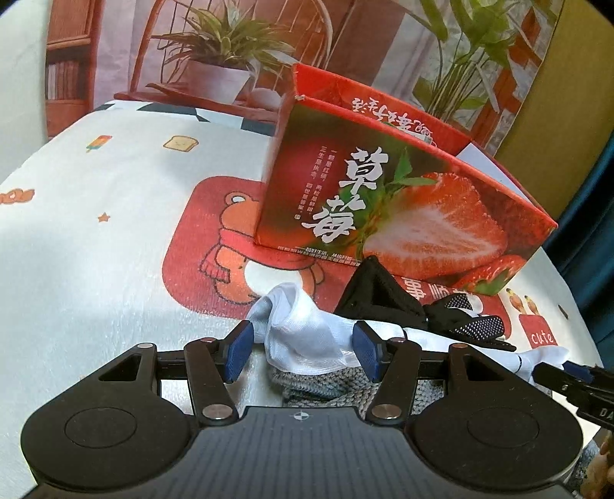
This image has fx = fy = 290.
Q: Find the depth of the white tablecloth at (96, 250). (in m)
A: The white tablecloth at (96, 250) sits about 0.184 metres away.
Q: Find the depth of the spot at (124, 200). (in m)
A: The spot at (124, 200) sits about 0.231 metres away.
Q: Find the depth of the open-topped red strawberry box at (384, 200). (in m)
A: The open-topped red strawberry box at (384, 200) sits about 0.211 metres away.
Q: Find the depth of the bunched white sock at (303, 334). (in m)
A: The bunched white sock at (303, 334) sits about 0.135 metres away.
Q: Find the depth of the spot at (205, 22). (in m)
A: The spot at (205, 22) sits about 0.405 metres away.
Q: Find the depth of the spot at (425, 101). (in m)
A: The spot at (425, 101) sits about 0.539 metres away.
